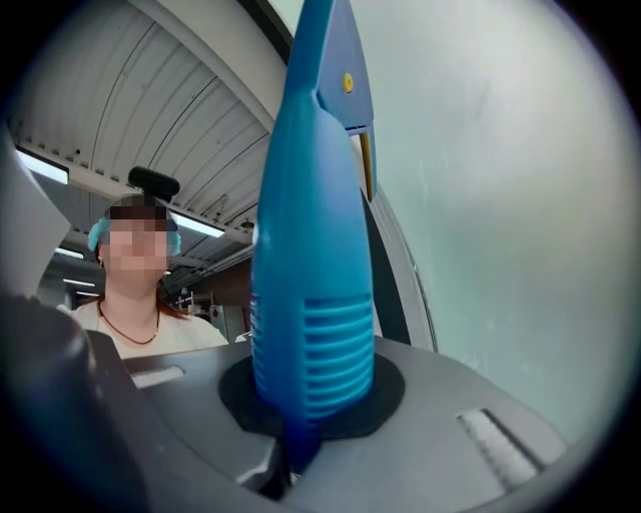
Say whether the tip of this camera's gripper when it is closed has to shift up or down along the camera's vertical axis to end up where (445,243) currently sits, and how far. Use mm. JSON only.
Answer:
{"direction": "up", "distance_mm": 65}

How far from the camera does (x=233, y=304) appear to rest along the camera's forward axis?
10.459 ft

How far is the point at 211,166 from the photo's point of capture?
138.5cm

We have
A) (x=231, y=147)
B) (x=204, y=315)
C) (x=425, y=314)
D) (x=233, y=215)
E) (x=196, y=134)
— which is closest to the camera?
(x=425, y=314)

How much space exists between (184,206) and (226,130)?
1.356 meters

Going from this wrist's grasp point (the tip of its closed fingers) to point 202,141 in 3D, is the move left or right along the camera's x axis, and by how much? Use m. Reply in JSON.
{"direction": "left", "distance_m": 1.111}

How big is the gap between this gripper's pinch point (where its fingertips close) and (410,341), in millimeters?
334

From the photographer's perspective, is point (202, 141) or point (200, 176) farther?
point (200, 176)

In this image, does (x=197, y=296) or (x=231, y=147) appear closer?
(x=231, y=147)

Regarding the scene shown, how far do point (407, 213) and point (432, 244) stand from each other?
0.096 meters

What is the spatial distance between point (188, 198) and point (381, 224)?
2.400 m

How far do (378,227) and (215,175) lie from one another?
196.1cm

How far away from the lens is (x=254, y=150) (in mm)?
1401

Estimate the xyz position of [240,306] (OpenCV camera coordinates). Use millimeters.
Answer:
(-1706, 1259, 3065)

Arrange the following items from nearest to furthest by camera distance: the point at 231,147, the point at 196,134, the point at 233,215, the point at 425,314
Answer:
the point at 425,314 → the point at 196,134 → the point at 231,147 → the point at 233,215

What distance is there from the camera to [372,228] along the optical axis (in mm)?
388

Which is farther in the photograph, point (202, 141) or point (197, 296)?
point (197, 296)

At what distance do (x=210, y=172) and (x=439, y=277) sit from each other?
2.139 m

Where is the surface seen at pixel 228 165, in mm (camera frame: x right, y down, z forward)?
(-1010, -957, 1461)

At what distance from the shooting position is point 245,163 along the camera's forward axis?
59.75 inches

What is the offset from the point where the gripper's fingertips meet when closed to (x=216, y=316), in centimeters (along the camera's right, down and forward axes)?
(-200.8, 128.0, 247.2)

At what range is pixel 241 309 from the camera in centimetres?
305.1

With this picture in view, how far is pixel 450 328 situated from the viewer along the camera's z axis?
25.0cm

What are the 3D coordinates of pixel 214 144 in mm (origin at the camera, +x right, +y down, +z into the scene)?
(-1027, -1051, 1168)

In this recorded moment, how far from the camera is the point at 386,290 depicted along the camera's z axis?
34.7 centimetres

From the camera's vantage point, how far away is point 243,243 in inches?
120.96

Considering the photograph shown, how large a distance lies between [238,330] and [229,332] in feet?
0.783
